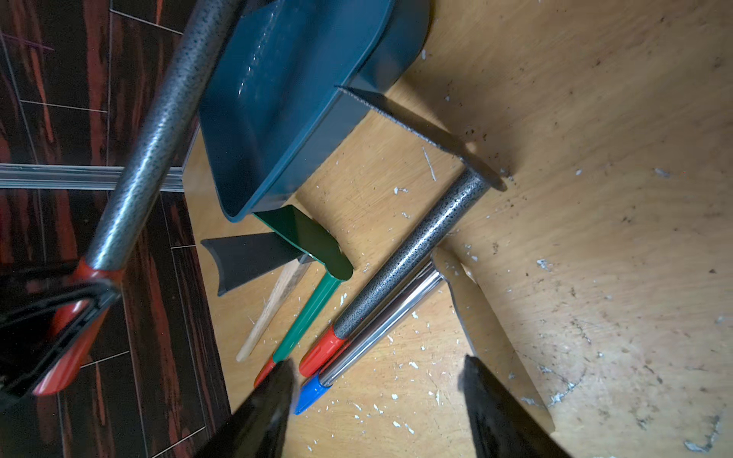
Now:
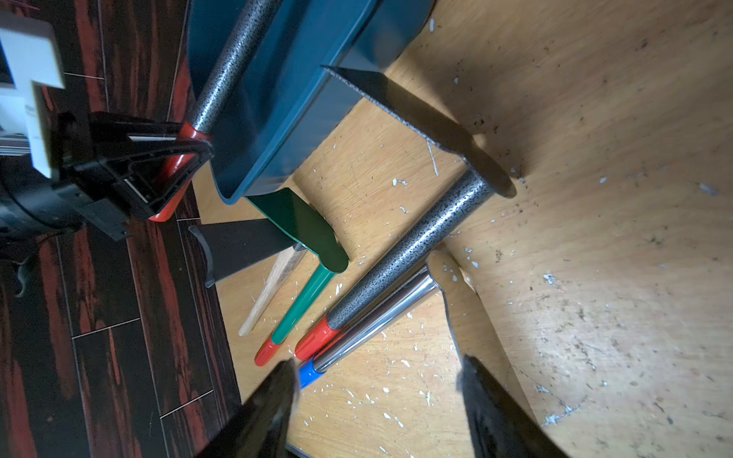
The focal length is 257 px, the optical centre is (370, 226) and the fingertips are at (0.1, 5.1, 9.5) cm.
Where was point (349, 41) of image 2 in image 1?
[357, 67]
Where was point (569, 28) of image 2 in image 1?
[538, 52]
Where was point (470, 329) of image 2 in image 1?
[473, 321]
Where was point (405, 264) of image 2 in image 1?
[410, 262]
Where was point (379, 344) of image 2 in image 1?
[386, 350]
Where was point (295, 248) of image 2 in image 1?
[300, 261]
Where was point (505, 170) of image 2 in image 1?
[495, 171]
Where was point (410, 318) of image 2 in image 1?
[415, 318]
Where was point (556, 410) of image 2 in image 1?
[560, 388]
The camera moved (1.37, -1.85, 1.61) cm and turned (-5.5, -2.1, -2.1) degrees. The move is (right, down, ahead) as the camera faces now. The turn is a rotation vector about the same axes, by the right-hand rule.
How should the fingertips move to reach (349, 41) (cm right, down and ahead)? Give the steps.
Match in image 1: (357, 67)
Lens distortion: small
Without the rotation = (357, 67) rotated by (5.5, 2.1, 2.1) degrees = (373, 31)
Disparity in x = 373 - 349 = 24 px
Pixels from centre = 373 - 370 = 3 px
Depth = (focal length * move right - pixels from centre * move ahead) / disparity = (257 * 1.37 - 3 * 1.61) / 24 = (352.09 - 4.83) / 24 = 347.26 / 24 = 14.5 cm
Right of the camera ~ -1.2 cm
Down from the camera ~ -9.8 cm
Offset = (right, down, depth) - fingertips = (-1.2, -9.8, 14.5) - (0.1, 5.1, 9.5) = (-1.3, -14.9, 5.0) cm
Between the fingers? no
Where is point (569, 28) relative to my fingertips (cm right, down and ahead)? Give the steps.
Match in image 1: (538, 52)
Lens distortion: small, but non-square pixels can throw off triangulation
Estimated depth ~ 13.6 cm
Right of the camera ~ 10.5 cm
Down from the camera ~ -9.8 cm
Offset = (right, down, depth) - fingertips = (10.5, -9.8, 13.6) - (0.1, 5.1, 9.5) = (10.4, -14.9, 4.1) cm
Between the fingers? no
